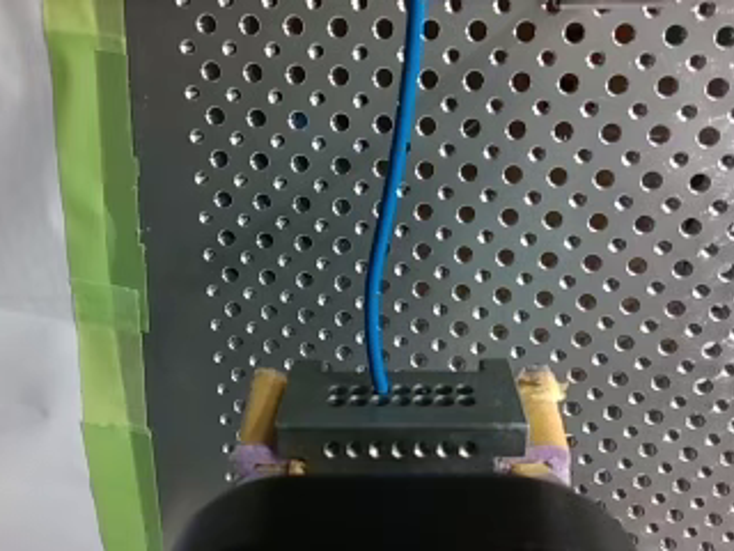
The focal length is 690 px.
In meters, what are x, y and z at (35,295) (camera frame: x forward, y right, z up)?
(0.371, -0.174, -0.010)

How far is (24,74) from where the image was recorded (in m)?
0.33

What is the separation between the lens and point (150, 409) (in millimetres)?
402

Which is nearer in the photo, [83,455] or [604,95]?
[604,95]

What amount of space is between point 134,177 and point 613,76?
221 mm

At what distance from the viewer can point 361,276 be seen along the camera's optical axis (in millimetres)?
344

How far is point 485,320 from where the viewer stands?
0.34 m

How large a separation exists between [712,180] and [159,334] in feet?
0.93

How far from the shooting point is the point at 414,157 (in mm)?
314

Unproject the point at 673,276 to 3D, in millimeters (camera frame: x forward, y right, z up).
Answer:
(311, 140, -1)

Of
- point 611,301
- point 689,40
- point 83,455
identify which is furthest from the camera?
point 83,455

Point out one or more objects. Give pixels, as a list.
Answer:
- black connector (404, 428)

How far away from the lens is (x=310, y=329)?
362 mm

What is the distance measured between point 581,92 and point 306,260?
15.1 centimetres

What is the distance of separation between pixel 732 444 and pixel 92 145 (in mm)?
344

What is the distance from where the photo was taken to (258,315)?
0.36m

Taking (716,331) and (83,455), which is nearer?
(716,331)

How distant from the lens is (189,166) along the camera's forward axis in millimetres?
329
